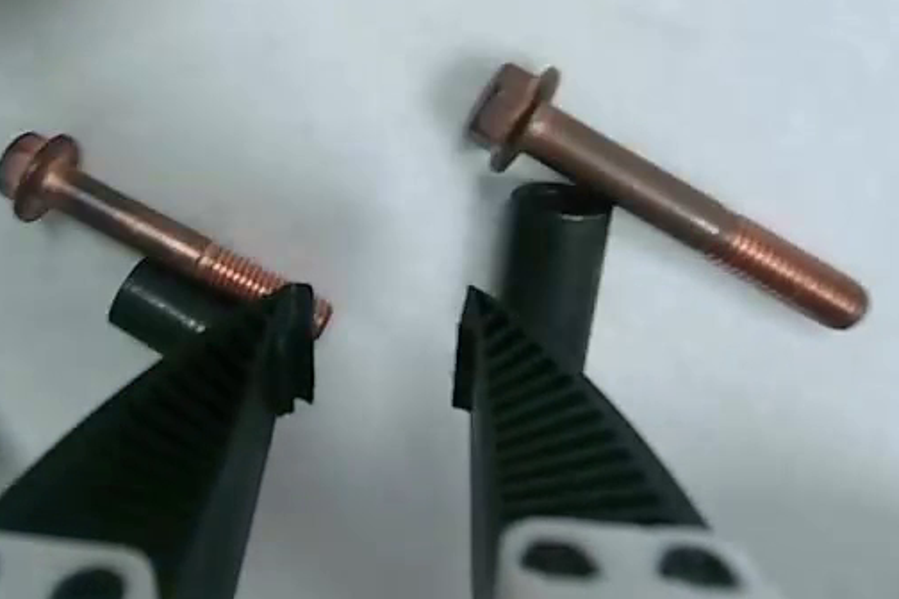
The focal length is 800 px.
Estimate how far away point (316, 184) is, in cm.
16.0
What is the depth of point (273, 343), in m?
0.124
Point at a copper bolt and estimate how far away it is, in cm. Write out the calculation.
Location: (516, 118)
Edge pixels: (480, 98), (806, 251)
Size in pixels = sqrt((806 - 480)^2 + (251 - 98)^2) = 360 px
Physical size ≈ 6.3 cm
Distance = focal length * physical size / size in pixels = 800 * 6.3 / 360 = 14.0 cm
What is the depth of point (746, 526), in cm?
16.1
